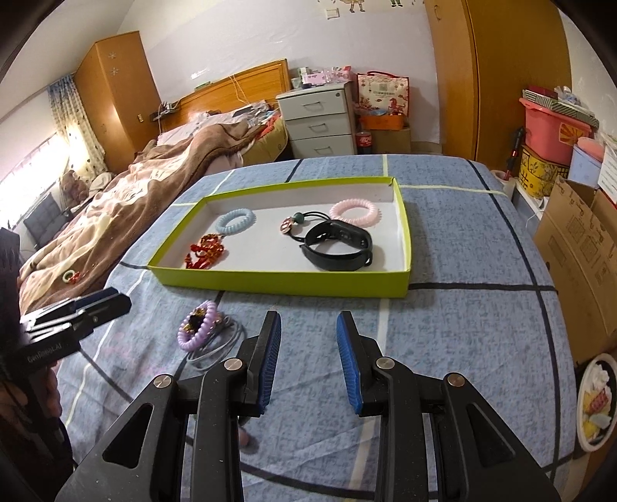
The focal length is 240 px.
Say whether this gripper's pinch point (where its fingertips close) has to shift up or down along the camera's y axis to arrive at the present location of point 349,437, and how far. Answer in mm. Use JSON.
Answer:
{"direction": "down", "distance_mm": 73}

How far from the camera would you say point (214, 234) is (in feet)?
0.946

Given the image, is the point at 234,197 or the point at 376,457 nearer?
the point at 376,457

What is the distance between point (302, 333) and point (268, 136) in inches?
48.89

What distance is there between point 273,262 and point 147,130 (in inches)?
96.55

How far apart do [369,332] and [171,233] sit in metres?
0.264

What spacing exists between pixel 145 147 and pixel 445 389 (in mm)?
2571

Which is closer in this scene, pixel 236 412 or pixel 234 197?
pixel 236 412

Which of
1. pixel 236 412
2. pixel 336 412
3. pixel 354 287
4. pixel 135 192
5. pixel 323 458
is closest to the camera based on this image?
pixel 236 412

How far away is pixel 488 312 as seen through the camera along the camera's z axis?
14.6cm

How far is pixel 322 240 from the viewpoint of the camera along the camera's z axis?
24.2 centimetres

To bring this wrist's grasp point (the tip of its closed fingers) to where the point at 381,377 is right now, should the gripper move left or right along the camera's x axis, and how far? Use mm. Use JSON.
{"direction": "right", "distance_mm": 25}

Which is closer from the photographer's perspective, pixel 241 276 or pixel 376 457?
pixel 376 457

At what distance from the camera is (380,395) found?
0.066 m

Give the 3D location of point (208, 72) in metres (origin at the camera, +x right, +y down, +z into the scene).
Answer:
(-0.859, -1.629, 1.449)

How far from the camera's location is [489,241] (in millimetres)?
193

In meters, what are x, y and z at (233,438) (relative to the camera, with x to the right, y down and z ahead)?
(-0.020, 0.047, 0.048)

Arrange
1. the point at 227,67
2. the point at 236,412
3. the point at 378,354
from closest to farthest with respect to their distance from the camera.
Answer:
1. the point at 236,412
2. the point at 378,354
3. the point at 227,67

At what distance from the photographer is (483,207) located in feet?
0.756

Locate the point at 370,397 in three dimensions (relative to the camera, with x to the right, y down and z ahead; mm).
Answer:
(20, 44, 66)

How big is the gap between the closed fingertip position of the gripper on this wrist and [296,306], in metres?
0.069

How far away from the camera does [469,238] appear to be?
0.204m

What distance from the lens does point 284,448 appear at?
0.381 feet

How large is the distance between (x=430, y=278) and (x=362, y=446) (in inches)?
5.62

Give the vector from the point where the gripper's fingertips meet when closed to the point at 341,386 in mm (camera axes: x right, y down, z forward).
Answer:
(22, 49, 13)

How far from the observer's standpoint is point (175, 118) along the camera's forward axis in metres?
1.741

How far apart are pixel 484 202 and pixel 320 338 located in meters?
0.265
